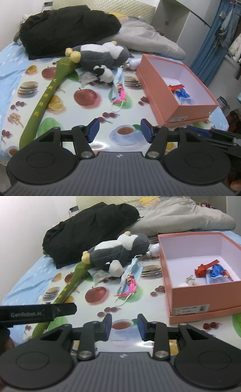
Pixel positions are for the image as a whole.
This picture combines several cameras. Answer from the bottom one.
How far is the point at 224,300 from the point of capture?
0.770ft

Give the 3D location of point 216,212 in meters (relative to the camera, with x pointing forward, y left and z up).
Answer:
(0.686, -0.791, 0.653)

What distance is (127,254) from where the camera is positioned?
22.09 inches

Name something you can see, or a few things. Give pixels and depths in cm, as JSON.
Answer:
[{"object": "open pink box", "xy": [200, 298], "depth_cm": 24.2}, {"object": "pink tassel", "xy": [131, 280], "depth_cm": 46.0}, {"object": "long green plush stick", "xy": [71, 284], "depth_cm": 51.8}]

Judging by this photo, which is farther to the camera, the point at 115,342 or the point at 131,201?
the point at 131,201

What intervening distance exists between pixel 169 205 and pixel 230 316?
1.28 meters

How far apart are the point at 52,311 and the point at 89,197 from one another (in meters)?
2.20

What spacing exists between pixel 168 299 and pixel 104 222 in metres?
0.57

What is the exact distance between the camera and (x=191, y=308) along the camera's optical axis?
0.872 ft

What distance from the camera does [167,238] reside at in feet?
1.56

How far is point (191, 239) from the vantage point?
45.7 cm

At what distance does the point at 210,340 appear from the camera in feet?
0.20

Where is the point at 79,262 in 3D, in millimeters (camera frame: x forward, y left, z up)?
(605, 198, 150)

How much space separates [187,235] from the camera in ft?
1.48

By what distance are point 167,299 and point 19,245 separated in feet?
5.61

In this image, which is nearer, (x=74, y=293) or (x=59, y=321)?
(x=59, y=321)

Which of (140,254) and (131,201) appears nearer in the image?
(140,254)

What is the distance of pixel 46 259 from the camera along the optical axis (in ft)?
3.15
